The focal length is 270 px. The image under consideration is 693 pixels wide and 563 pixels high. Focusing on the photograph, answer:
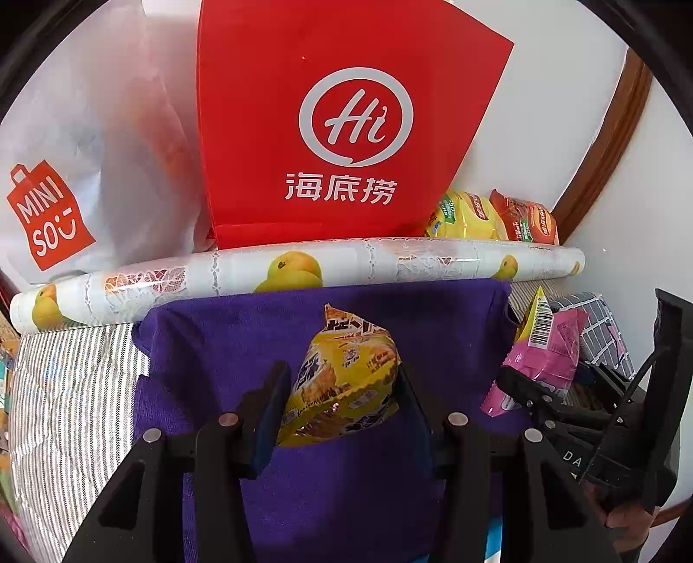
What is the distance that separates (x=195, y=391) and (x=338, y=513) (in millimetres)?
131

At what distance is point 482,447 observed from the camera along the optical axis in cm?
5.9

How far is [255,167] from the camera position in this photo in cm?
17.6

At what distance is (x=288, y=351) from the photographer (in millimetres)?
205

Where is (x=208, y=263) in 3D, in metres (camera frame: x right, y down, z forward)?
(-0.097, -0.027, 0.177)

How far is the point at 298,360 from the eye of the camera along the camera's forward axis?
0.20 m

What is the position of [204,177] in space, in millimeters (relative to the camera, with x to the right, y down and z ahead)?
(-106, -96, 171)

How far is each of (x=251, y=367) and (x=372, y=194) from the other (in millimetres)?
176

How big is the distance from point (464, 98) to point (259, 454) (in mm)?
252

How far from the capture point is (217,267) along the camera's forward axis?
179mm

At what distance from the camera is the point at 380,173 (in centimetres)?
20.3

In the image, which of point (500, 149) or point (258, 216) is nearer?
point (258, 216)

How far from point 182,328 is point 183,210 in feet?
0.36

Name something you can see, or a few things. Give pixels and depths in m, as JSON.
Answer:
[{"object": "purple towel", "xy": [347, 498], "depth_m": 0.146}, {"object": "yellow snack packet", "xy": [347, 381], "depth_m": 0.096}]

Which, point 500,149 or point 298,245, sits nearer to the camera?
point 298,245

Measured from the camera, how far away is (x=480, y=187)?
15.15 inches

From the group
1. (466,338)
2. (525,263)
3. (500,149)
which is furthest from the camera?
(500,149)

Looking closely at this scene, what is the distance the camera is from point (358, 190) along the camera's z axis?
21.5 centimetres
